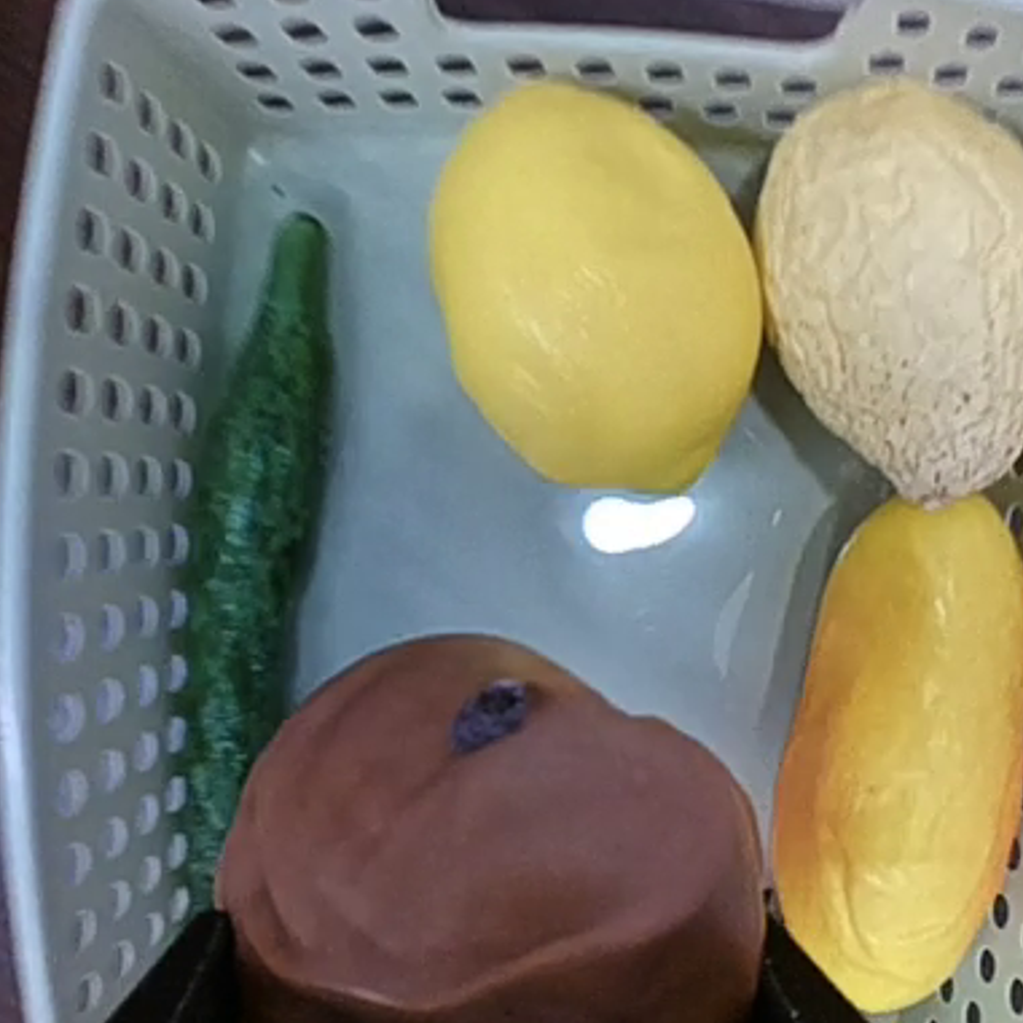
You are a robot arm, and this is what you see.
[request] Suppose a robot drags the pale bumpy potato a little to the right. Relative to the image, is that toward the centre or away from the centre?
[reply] Away from the centre
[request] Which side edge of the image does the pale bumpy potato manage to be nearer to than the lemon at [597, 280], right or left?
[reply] Right
